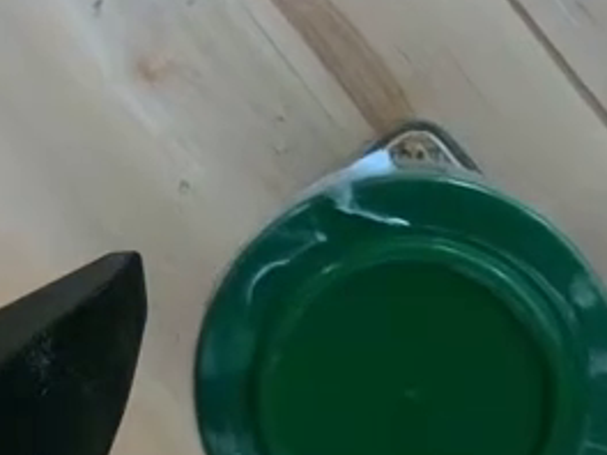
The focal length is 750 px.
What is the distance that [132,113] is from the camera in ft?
0.61

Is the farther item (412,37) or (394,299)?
(412,37)

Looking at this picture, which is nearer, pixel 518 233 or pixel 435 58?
pixel 518 233

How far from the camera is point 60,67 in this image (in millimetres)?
185

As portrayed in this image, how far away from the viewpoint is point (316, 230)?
0.07m

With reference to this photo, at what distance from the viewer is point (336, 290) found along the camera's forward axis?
0.245 ft

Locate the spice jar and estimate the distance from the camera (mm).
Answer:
[412, 373], 75 mm

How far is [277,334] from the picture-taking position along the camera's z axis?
76 millimetres

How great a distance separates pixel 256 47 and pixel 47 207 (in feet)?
0.22

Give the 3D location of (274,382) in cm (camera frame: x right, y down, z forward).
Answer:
(-0.3, 1.5, 7.7)

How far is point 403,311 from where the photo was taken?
7.4 centimetres

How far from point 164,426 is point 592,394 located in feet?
0.46

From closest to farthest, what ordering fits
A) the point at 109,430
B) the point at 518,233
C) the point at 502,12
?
the point at 518,233 < the point at 109,430 < the point at 502,12

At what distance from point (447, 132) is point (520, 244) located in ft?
0.35

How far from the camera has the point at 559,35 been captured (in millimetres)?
170

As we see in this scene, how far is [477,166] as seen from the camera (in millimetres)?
177

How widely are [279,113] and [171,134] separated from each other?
1.07 inches

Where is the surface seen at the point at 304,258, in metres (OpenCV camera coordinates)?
(0.000, 0.003, 0.075)
